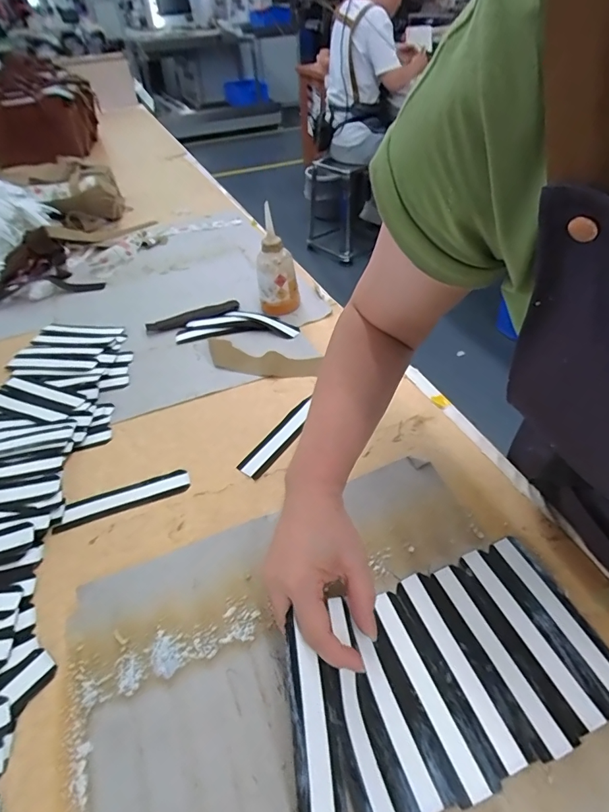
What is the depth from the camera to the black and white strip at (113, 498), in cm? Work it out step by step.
Opposite edges: (52, 528), (190, 483)
Real size across the view ≈ 15.4 cm
Size in the image = sqrt((190 - 52)^2 + (528 - 483)^2) = 145 px
Focal length ≈ 440 px
Distance = focal length * real size / size in the image = 440 * 15.4 / 145 = 46.7 cm
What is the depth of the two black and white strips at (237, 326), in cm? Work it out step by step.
Opposite edges: (176, 336), (300, 330)
Real size across the view ≈ 19.8 cm
Size in the image = sqrt((300 - 176)^2 + (336 - 330)^2) = 124 px
Distance = focal length * real size / size in the image = 440 * 19.8 / 124 = 70.3 cm
